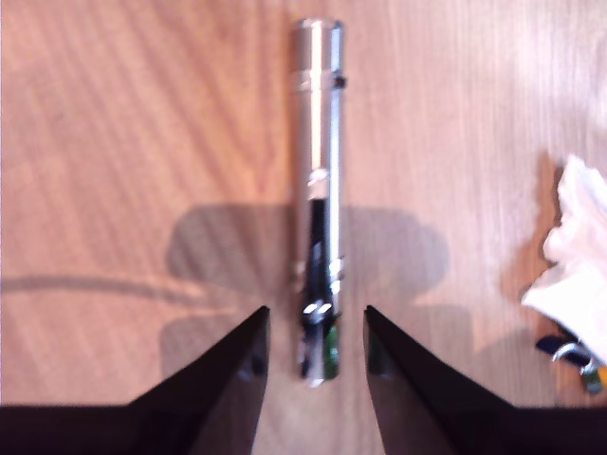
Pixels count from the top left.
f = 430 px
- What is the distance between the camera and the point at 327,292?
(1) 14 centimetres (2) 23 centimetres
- 1
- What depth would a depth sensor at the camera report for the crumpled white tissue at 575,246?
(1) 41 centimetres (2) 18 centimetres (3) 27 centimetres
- 2
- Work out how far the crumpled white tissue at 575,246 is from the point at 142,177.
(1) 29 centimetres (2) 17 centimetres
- 2
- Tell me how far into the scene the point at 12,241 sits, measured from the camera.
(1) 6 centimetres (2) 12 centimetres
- 2
